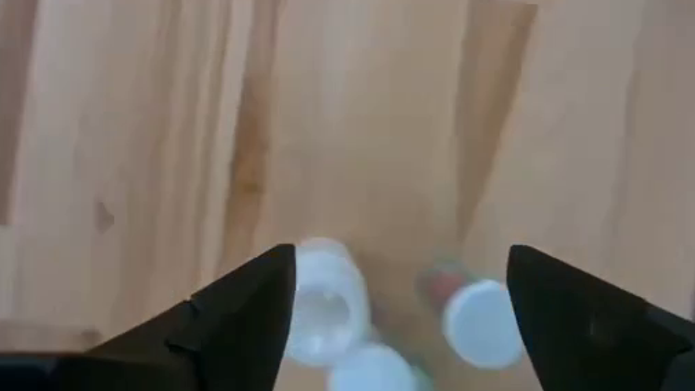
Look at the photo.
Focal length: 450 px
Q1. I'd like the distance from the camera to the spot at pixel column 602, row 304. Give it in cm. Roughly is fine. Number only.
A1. 7

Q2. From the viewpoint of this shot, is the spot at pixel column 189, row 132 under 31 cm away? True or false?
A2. true

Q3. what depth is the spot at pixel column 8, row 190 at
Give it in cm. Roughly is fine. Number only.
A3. 20

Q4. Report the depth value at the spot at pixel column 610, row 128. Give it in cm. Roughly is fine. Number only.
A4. 22

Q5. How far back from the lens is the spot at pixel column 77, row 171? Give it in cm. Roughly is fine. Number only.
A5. 21

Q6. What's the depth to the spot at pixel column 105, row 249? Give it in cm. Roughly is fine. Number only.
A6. 21

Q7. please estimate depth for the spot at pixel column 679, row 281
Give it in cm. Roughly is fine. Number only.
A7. 22

